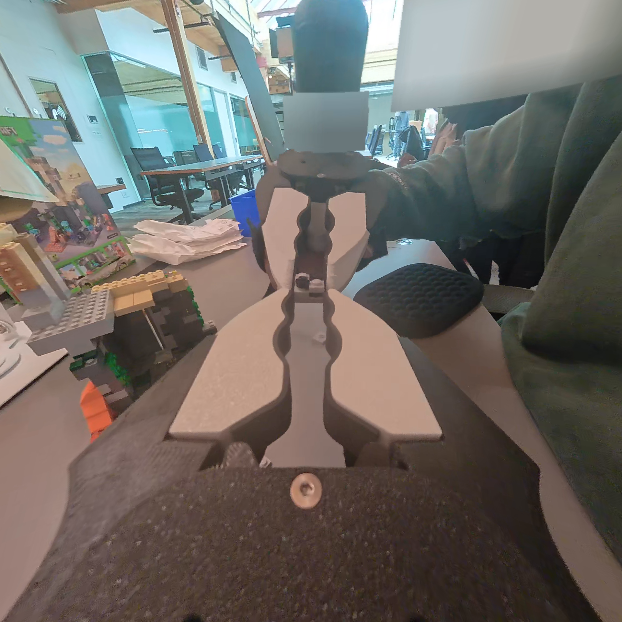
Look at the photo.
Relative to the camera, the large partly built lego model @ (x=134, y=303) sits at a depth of 24.5 centimeters.
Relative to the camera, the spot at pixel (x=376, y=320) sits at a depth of 10.3 centimeters.
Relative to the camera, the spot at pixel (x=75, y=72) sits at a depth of 427.0 centimeters.
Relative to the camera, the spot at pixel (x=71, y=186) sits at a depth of 47.4 centimeters.
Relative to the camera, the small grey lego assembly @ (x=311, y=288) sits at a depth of 13.7 centimeters.
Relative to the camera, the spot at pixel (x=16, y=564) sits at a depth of 15.8 centimeters.
